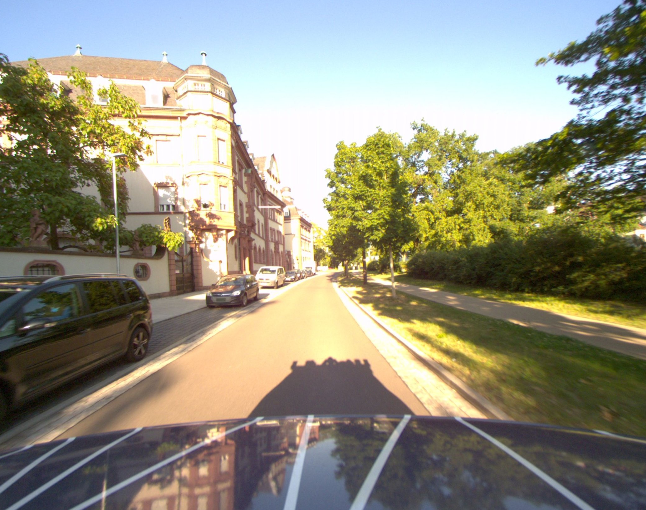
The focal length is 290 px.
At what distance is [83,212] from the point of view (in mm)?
11453

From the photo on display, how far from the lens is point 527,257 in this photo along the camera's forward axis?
11.7 meters

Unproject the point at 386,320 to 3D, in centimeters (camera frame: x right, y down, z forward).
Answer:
(166, 176, 760)

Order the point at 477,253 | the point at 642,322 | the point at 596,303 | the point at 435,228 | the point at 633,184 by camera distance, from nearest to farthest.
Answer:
the point at 642,322 → the point at 633,184 → the point at 596,303 → the point at 477,253 → the point at 435,228

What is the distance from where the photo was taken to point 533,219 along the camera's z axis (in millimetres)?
56003

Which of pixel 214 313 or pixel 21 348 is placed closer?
pixel 21 348

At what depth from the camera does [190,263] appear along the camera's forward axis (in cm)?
2410

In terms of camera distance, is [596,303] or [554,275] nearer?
[596,303]

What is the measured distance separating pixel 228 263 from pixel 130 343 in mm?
21046

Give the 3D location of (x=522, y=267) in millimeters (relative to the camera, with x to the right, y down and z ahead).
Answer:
(7524, 524, 11205)

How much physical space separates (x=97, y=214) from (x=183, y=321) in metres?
6.49

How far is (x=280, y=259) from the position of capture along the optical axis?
57244mm

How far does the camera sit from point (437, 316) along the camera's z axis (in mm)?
7661

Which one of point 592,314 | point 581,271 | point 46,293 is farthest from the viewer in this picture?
point 581,271

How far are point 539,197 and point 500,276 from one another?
177ft

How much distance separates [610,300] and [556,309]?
74.8 inches

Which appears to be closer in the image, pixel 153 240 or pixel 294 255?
pixel 153 240

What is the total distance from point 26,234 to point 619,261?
19877 millimetres

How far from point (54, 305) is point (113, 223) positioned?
33.3 feet

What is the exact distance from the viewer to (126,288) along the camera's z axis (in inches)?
204

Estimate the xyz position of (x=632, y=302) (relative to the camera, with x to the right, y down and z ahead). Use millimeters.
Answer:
(7940, 1251, 7672)

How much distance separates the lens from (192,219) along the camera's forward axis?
24.0 metres

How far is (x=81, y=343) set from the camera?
12.0ft
